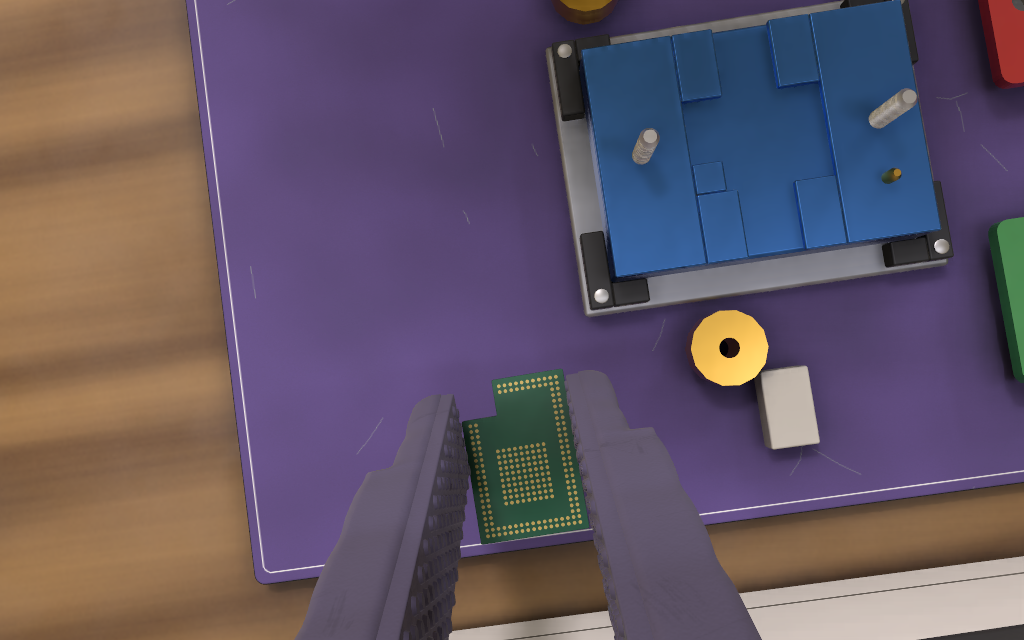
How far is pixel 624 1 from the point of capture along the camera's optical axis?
0.880 ft

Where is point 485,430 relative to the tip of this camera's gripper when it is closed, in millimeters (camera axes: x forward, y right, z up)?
(1, -9, -2)

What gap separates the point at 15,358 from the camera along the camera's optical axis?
0.915 feet

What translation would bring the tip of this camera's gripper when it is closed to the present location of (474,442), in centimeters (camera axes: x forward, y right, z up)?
(0.1, -1.2, -0.5)

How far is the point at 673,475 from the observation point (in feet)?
0.445

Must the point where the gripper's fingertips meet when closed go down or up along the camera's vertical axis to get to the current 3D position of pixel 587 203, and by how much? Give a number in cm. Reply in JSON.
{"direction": "up", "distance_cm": 6.9}

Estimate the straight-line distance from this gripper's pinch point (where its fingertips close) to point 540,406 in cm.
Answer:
0.8

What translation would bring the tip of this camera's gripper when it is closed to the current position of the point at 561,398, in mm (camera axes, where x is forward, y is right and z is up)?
(1, 12, 7)

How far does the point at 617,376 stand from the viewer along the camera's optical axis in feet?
0.857

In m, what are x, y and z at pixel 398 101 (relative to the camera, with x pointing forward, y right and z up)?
(0.270, -0.041, 0.078)

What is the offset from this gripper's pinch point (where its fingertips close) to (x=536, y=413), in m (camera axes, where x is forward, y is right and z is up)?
(0.001, 0.005, 0.003)

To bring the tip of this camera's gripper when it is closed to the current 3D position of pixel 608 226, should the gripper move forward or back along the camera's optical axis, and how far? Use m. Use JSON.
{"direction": "forward", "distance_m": 0.036}

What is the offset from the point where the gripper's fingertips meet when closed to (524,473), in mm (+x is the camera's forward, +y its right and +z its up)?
(0, 2, -14)

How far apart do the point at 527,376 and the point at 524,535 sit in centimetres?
4.3

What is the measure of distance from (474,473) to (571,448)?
2.8cm

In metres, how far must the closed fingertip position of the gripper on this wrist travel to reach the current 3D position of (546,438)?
0.009

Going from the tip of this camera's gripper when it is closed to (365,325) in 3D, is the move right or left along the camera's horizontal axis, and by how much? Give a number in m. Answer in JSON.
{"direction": "left", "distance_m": 0.053}

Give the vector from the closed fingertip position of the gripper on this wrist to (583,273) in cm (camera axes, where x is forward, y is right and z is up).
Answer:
(5.3, 2.3, 4.5)

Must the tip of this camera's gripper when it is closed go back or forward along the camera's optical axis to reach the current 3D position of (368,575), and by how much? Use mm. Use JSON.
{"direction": "back", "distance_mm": 87}

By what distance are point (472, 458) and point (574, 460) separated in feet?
0.092
